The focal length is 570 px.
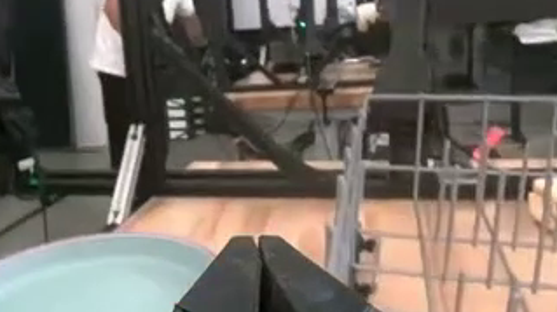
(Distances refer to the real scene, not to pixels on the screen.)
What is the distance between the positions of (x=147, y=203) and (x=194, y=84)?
0.604 ft

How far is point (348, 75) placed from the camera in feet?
7.766

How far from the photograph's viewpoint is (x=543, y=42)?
171.49 inches

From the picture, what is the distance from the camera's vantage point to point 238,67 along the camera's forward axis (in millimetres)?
2547

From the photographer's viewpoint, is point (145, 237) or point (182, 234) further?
point (182, 234)

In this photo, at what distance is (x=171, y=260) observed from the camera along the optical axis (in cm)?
40.9

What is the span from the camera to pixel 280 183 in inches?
32.09

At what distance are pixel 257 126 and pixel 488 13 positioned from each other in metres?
4.097

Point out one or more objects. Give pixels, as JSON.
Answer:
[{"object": "rack", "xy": [536, 232]}]

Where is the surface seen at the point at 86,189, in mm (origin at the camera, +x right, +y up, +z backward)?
(-308, -53, -886)

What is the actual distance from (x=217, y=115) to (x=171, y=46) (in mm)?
118

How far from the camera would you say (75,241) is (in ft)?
1.384

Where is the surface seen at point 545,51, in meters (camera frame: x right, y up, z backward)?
(1.931, 0.764, -4.369)

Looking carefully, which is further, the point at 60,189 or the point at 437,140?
the point at 60,189

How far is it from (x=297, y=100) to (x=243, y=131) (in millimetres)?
1314

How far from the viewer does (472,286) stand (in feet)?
1.699

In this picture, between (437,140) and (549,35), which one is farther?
(549,35)

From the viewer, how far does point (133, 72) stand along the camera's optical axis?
0.796m
